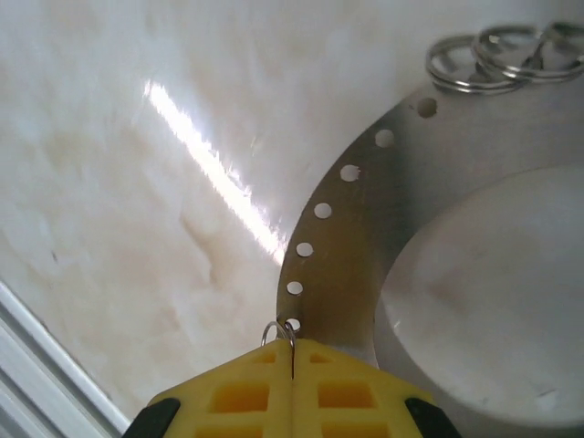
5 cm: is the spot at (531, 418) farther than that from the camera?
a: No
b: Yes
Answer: b
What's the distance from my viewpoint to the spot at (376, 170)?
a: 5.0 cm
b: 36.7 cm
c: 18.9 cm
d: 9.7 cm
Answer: d
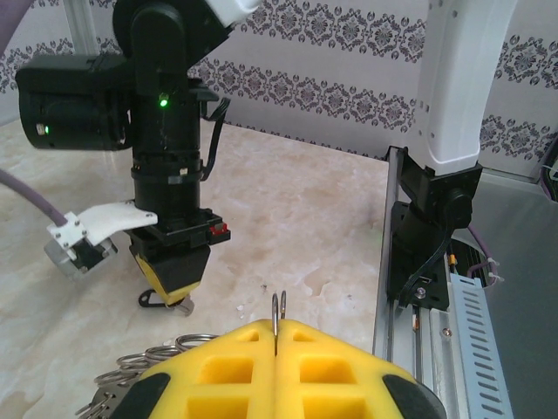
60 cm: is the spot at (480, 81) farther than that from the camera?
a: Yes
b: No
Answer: b
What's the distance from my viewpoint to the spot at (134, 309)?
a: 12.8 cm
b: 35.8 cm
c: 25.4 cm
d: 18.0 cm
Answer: b
